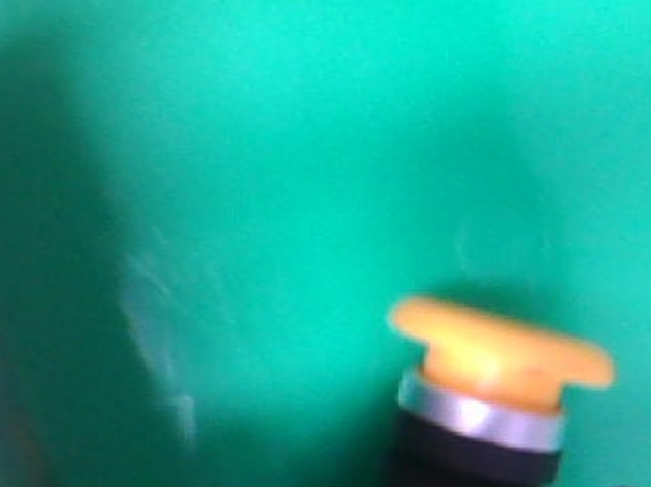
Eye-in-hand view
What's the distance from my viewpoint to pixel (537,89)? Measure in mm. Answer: 156
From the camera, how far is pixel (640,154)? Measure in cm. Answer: 15.8
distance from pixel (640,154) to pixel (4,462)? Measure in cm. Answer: 10.7
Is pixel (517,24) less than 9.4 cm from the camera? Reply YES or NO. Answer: NO
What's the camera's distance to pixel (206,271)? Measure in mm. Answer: 149
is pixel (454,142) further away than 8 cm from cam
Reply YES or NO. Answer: YES
